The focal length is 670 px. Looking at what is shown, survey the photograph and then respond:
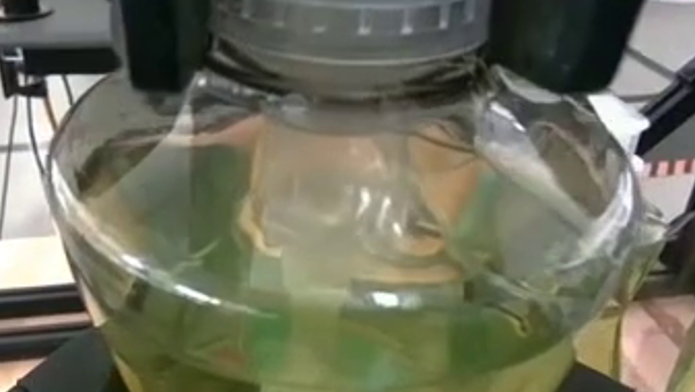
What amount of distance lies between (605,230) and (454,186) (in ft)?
0.05

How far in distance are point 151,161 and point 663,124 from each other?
0.52 metres

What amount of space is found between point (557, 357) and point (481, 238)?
0.01 meters

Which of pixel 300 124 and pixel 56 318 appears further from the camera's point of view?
pixel 56 318

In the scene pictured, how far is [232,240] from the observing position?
6.0 cm

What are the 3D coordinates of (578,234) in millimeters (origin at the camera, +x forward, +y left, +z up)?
(67, -22, -4)

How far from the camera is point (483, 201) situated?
0.07 metres

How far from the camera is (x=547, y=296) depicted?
0.06 m

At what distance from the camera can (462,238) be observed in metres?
0.06

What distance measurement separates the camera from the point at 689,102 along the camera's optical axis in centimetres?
51.0

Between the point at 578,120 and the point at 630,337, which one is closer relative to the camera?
the point at 578,120

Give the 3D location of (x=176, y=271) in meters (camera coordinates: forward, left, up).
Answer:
(0.059, 0.016, -0.007)

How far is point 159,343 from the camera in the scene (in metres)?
0.06

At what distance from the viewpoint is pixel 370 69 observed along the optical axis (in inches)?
2.37

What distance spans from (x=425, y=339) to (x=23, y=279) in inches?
24.17

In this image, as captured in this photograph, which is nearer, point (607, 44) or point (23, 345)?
point (607, 44)

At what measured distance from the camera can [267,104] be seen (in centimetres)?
6.3

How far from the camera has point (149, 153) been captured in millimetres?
65

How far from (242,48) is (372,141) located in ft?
0.05

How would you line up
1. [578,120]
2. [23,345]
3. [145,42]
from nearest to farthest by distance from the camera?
[145,42]
[578,120]
[23,345]

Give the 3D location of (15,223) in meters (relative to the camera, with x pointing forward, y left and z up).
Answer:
(2.089, 1.105, -0.091)

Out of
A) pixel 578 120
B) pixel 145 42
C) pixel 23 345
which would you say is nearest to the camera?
pixel 145 42
